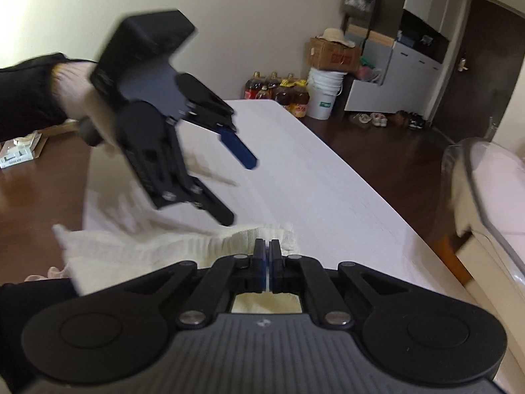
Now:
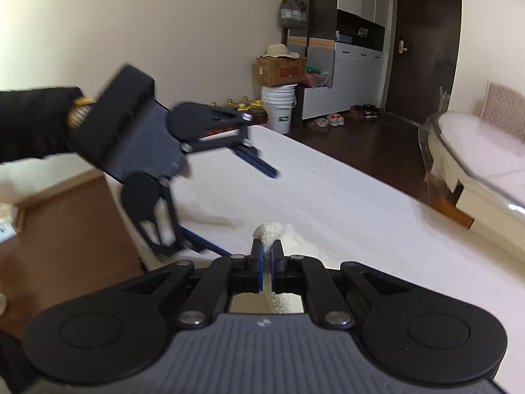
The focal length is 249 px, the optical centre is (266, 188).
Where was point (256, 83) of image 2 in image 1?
[305, 62]
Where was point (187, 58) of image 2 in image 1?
[239, 22]
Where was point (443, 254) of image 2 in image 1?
hidden
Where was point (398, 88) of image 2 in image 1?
[450, 105]
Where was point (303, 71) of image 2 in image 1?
[356, 62]
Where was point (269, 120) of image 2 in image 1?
[310, 102]
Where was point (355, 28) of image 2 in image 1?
[419, 34]
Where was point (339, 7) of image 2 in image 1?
[405, 7]
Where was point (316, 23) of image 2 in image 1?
[380, 17]
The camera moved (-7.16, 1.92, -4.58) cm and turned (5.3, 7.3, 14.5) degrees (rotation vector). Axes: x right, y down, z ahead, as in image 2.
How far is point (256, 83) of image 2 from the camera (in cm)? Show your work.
Same point in image 1: (305, 62)
Lens distortion: too large to triangulate
Estimated depth ≈ 193.4 cm
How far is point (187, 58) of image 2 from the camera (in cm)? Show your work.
Same point in image 1: (239, 22)
Lens distortion: too large to triangulate
Estimated depth ≈ 147.5 cm
